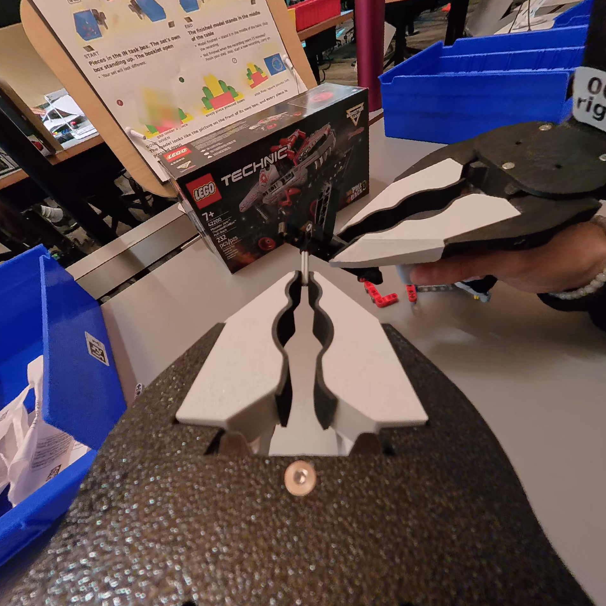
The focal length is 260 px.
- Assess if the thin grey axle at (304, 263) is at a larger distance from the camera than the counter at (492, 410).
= no
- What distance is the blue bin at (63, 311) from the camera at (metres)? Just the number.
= 0.266
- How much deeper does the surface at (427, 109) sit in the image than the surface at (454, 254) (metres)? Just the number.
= 0.307
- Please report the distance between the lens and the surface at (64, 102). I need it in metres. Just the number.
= 1.189
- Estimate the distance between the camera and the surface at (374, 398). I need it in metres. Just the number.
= 0.070
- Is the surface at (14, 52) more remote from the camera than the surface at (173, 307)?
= yes
